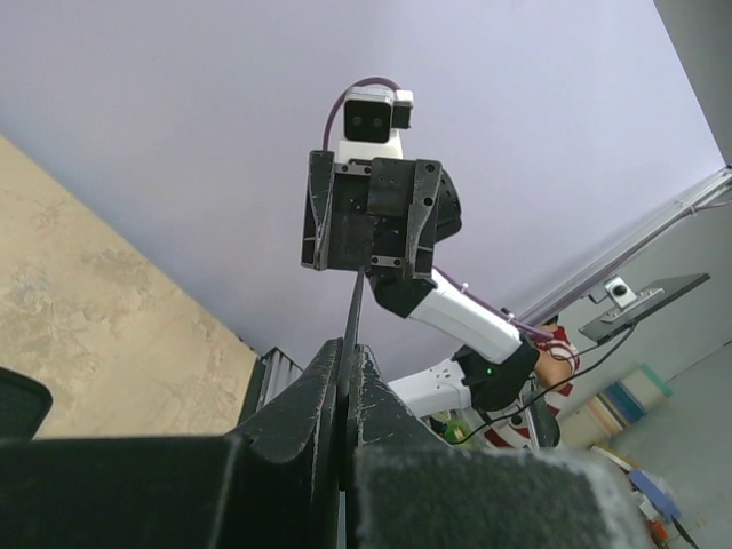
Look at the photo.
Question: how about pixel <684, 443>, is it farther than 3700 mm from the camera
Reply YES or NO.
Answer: NO

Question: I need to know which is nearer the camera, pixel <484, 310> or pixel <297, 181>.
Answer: pixel <484, 310>

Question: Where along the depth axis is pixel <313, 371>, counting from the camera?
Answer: 115 mm

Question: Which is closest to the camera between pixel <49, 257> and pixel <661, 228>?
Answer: pixel <49, 257>

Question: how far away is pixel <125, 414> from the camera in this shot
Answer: 549 mm

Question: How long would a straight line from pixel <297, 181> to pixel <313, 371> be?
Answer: 729 mm

